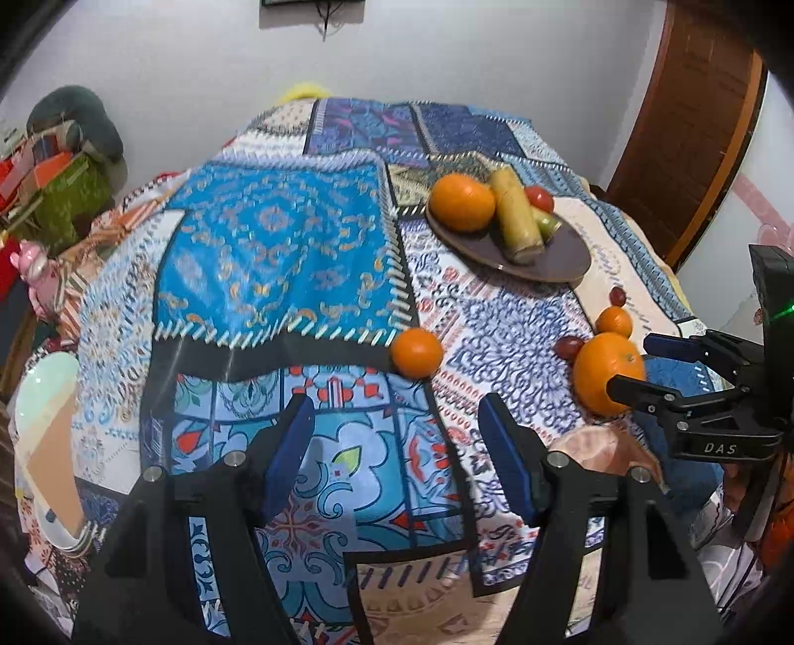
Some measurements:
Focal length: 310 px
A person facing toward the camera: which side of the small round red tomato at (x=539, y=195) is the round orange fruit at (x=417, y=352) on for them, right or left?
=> right
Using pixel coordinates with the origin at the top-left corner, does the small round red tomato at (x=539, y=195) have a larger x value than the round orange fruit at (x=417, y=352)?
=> yes
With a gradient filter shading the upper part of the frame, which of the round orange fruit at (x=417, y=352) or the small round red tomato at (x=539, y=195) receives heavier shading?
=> the small round red tomato
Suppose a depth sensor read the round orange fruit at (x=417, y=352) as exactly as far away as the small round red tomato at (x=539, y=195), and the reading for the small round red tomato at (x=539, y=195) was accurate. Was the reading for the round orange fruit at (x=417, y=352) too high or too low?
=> too high
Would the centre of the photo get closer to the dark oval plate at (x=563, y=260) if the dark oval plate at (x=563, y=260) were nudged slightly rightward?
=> no
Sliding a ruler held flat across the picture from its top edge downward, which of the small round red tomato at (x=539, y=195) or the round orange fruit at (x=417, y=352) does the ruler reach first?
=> the small round red tomato
